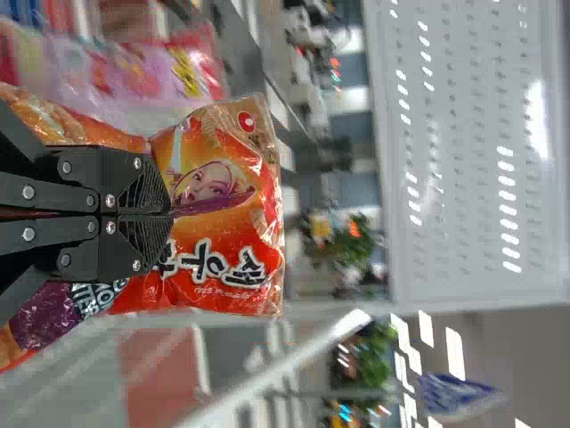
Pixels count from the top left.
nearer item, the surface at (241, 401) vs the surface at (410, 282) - the surface at (241, 401)
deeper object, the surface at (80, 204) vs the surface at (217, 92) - the surface at (217, 92)
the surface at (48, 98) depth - 0.30 metres
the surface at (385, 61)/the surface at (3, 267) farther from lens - the surface at (385, 61)
